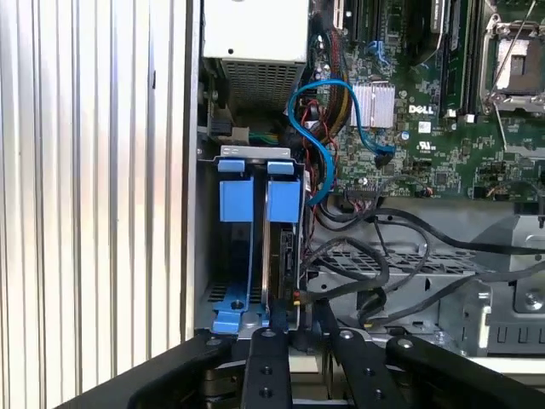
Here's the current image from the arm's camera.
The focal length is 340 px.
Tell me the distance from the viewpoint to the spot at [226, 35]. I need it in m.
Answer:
Approximately 0.198 metres.
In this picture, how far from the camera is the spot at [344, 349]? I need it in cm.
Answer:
About 9.7 centimetres from the camera.
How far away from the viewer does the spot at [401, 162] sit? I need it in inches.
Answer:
About 14.1 inches from the camera.
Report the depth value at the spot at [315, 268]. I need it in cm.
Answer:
Estimated at 28.7 centimetres.
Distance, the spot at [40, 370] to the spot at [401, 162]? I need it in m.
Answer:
I get 0.455 metres.
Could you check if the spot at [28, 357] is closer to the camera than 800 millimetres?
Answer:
Yes
